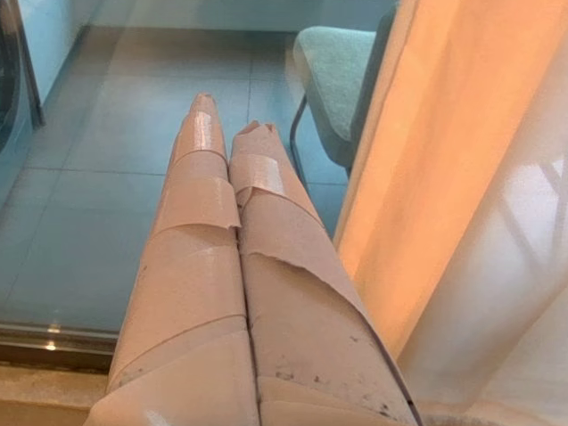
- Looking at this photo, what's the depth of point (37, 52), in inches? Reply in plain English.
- 29.7 inches, roughly.
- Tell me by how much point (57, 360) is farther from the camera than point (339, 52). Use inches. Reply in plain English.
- 18.2 inches farther.
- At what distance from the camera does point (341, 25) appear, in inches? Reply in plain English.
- Point (341, 25) sits about 28.4 inches away.
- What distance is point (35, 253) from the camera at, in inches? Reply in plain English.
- Maybe 41.5 inches.
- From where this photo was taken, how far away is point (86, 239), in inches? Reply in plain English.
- Point (86, 239) sits about 40.2 inches away.
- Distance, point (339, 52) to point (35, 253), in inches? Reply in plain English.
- My estimate is 27.0 inches.
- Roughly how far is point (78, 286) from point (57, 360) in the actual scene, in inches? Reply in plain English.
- About 8.4 inches apart.
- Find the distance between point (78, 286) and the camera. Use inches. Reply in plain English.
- Its depth is about 44.0 inches.
